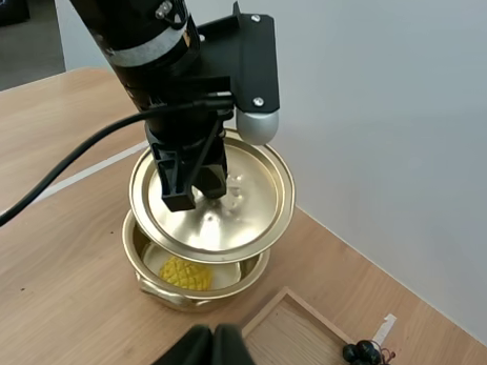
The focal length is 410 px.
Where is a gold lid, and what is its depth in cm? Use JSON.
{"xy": [231, 227], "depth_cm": 41.6}
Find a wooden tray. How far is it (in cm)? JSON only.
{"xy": [295, 345], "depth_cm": 47.3}
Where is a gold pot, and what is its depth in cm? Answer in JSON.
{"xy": [250, 271], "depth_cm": 44.6}
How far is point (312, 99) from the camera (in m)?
0.514
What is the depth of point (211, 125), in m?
0.314
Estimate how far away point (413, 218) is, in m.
0.515
